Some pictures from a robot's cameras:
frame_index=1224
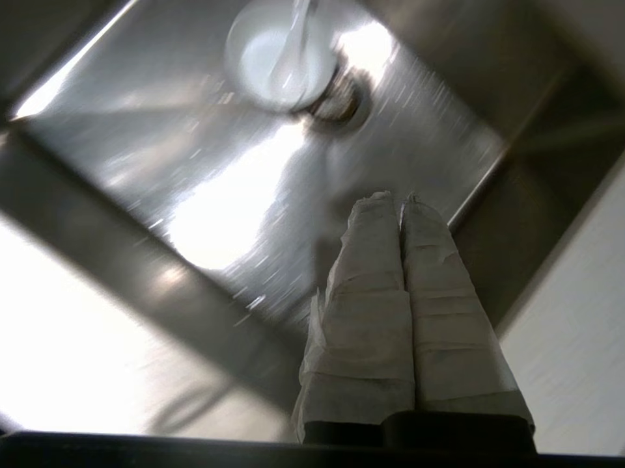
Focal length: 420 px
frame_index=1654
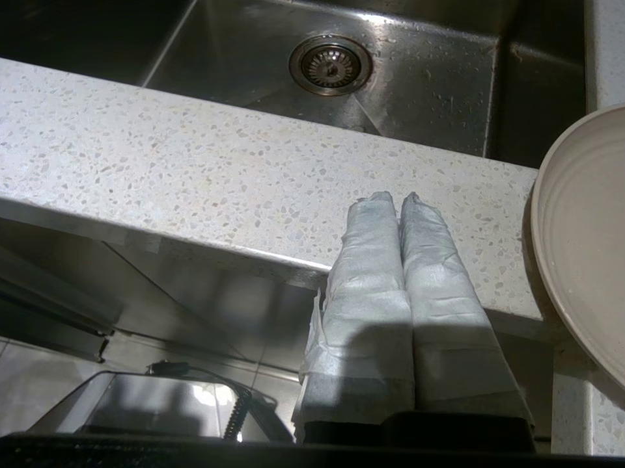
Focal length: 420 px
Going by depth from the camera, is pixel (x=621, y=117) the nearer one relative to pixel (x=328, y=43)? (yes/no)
yes
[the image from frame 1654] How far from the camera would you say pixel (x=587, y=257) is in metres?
0.220 m
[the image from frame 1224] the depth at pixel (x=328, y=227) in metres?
0.527 m
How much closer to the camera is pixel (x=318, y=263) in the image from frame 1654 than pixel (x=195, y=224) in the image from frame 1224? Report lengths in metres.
0.286 m
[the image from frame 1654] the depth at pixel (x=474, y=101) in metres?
0.558 m
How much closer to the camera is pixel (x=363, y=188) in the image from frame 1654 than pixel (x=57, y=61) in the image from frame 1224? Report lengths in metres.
0.252 m
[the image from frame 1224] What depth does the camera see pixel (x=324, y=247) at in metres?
0.524 m
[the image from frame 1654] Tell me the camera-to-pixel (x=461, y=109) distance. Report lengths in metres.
0.553 m
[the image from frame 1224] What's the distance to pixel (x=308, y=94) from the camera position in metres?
0.518 m
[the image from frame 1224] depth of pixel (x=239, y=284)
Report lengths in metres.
0.511 m
